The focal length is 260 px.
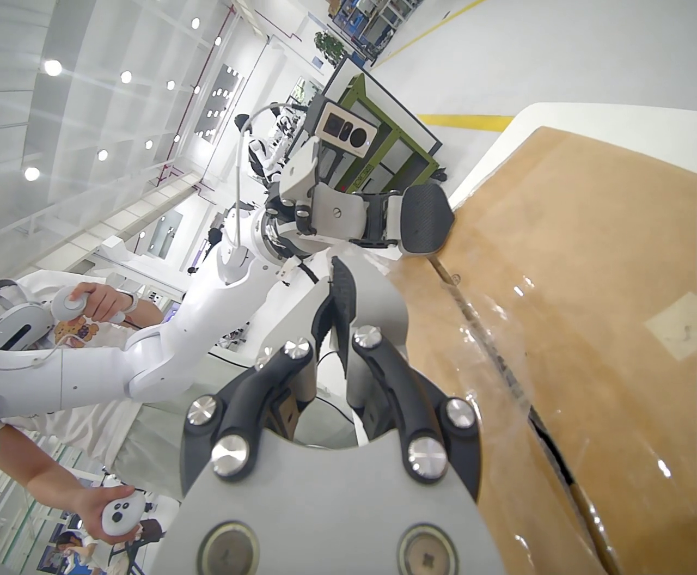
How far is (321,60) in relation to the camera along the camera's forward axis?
519.0 cm

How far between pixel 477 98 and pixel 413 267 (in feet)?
6.391

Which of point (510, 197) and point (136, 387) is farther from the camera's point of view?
point (136, 387)

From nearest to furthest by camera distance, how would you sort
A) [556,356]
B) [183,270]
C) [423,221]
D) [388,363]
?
[388,363]
[556,356]
[423,221]
[183,270]

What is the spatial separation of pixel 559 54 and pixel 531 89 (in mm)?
205

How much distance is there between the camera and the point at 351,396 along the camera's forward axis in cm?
9.1

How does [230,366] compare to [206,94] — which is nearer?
[230,366]

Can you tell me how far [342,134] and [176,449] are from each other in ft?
2.210

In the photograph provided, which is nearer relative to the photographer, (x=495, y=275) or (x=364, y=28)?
(x=495, y=275)

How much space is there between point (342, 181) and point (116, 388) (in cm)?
160.1

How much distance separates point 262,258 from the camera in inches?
11.64

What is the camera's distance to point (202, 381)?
23.57 inches

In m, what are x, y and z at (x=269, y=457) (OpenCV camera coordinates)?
(-0.016, 0.041, 0.058)

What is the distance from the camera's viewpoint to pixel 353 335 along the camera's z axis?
8.4cm

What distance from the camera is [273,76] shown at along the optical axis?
5.422m

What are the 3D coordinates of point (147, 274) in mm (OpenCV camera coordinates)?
(-4275, -53, 5696)

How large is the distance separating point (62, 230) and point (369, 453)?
25.533 feet

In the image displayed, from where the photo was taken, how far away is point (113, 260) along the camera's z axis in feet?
18.291

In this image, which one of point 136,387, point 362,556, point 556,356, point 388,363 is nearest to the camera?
point 362,556

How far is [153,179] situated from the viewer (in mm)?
6125

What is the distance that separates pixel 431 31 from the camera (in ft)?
9.669

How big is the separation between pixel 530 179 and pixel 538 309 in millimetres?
93

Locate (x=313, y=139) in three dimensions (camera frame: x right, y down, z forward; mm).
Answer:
(-13, -72, 135)
